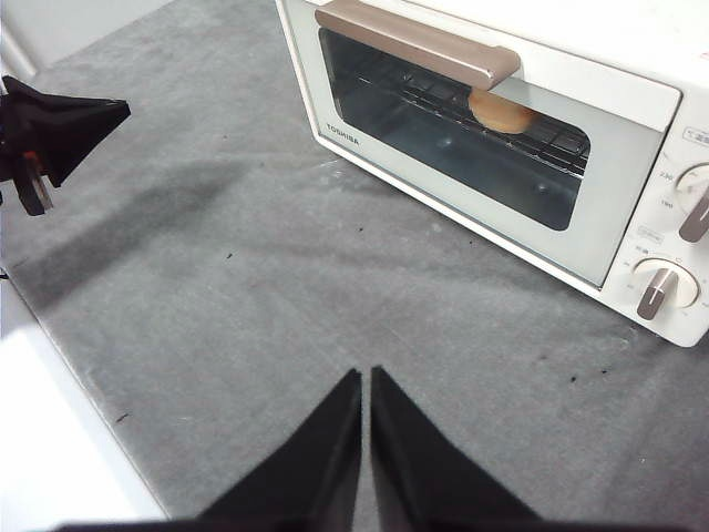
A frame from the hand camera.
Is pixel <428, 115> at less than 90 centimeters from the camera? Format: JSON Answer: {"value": true}
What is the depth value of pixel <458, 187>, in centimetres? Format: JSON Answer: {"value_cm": 39.9}
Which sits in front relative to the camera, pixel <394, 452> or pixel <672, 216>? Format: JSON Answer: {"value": "pixel <394, 452>"}
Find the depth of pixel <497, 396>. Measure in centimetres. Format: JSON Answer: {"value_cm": 35.2}
